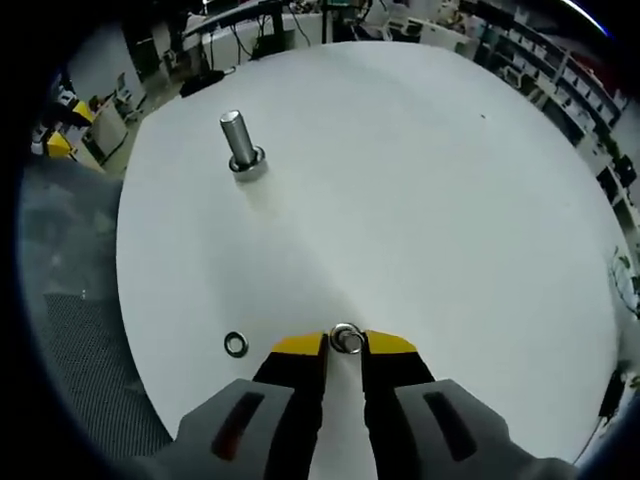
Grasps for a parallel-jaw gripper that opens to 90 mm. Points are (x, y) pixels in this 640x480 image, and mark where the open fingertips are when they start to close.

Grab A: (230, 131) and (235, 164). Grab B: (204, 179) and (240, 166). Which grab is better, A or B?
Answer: A

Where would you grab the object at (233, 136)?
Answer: [[219, 160], [263, 129]]

